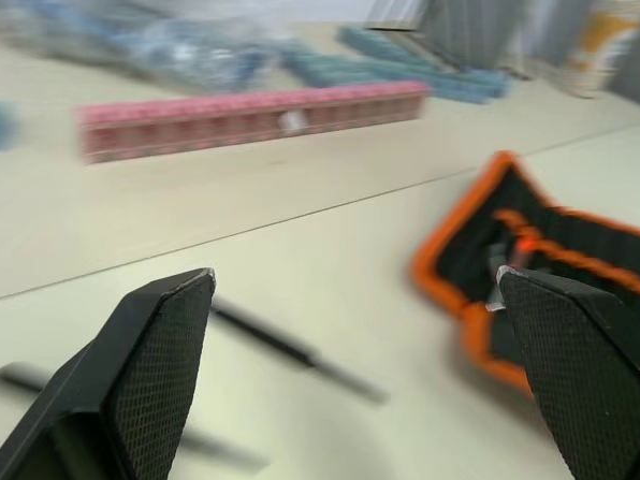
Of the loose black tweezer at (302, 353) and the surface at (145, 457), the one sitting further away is the loose black tweezer at (302, 353).
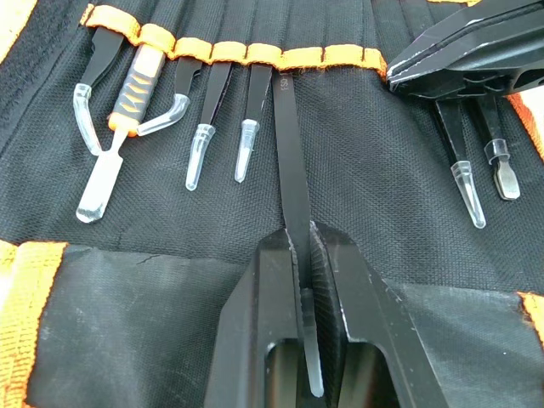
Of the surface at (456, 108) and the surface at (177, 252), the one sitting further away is the surface at (456, 108).
